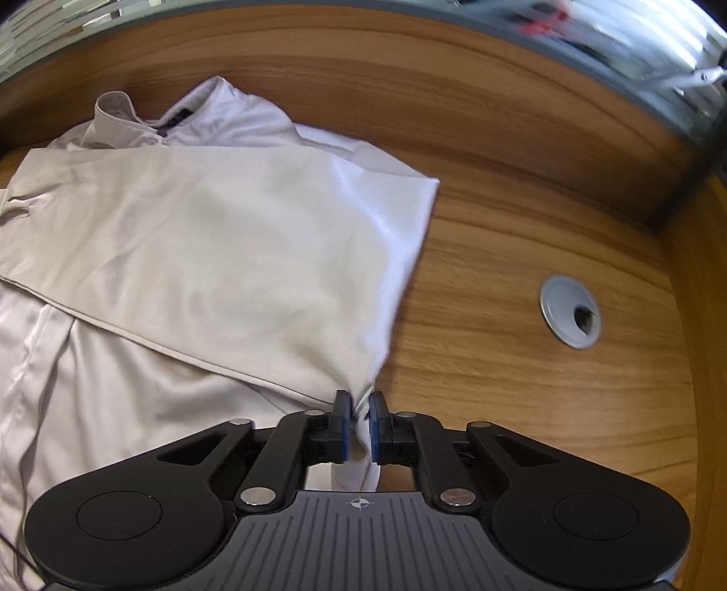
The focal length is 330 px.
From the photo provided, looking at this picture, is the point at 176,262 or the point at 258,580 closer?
the point at 258,580

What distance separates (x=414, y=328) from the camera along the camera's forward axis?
20.7 cm

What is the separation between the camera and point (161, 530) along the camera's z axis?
4.3 centimetres

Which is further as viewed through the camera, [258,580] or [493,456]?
[493,456]

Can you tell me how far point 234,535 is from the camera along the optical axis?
4.6 centimetres

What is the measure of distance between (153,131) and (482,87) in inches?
11.61

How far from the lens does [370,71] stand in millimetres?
227

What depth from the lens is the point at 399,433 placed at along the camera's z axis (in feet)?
0.308

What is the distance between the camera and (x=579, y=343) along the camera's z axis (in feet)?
0.695

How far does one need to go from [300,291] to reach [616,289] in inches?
10.41

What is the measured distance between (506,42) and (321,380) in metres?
0.272

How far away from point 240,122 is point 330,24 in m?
0.113

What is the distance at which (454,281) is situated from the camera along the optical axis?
0.225m

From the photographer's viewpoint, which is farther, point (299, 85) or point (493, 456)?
point (299, 85)

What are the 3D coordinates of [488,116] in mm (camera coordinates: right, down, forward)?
(111, -170, 243)

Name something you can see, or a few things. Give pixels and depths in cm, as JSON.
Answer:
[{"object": "shirt", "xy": [218, 236], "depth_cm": 19.5}]

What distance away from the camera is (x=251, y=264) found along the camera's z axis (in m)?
0.186

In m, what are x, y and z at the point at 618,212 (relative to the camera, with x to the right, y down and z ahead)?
(0.286, -0.113, 0.285)
